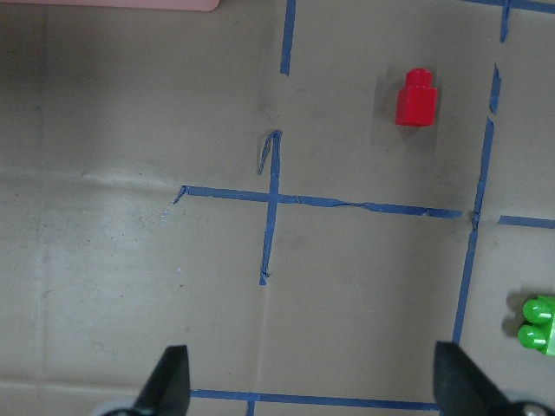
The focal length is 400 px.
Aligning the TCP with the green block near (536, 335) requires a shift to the right.
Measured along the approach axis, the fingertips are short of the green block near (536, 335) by 29 centimeters.
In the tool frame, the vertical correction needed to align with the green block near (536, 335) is 12 centimeters down.
